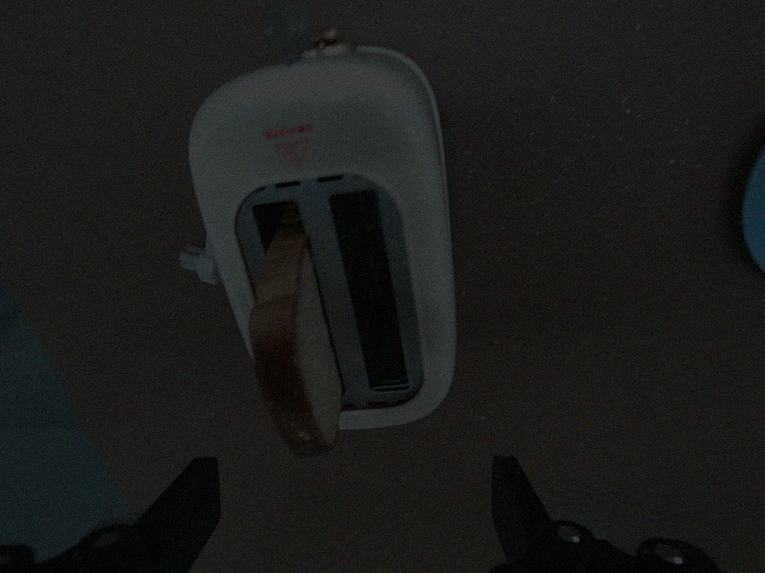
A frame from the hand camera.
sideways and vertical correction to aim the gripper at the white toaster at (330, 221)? Left: 1.9 cm; up: 9.1 cm
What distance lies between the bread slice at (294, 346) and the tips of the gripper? About 5.9 cm
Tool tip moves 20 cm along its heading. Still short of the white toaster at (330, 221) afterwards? Nope
